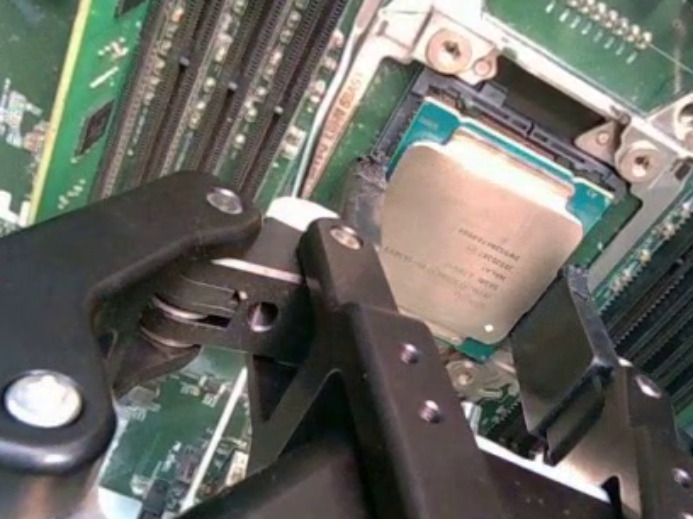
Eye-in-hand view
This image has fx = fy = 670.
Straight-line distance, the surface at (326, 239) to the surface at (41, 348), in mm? 51 mm
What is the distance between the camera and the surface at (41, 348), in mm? 68 mm
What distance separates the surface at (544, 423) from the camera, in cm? 12.2 cm
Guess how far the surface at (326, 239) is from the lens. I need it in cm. 11.0 cm
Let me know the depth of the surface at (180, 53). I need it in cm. 13.7 cm
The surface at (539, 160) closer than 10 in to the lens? Yes
